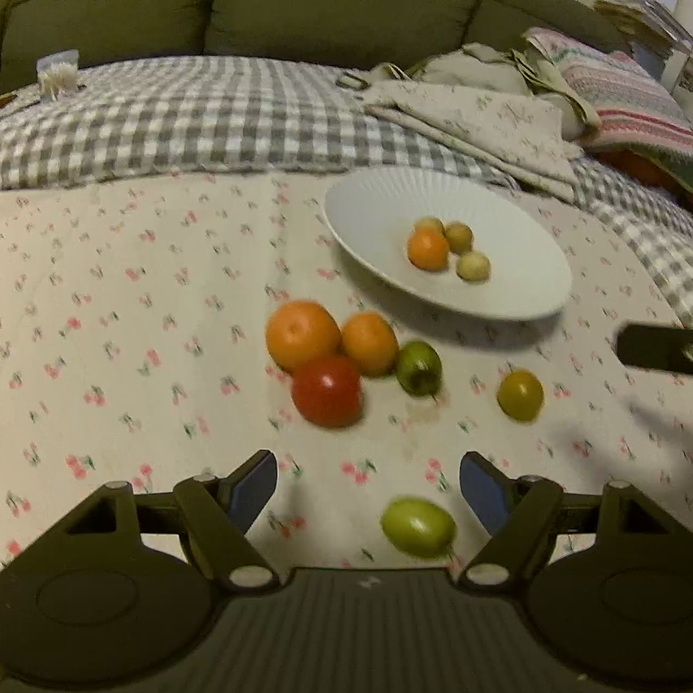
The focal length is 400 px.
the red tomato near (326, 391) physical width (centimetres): 3.6
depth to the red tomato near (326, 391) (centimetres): 20.3
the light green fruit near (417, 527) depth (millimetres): 169
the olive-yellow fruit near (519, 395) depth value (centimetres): 23.4
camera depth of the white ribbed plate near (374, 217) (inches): 13.0
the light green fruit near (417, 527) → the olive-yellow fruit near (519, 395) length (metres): 0.110
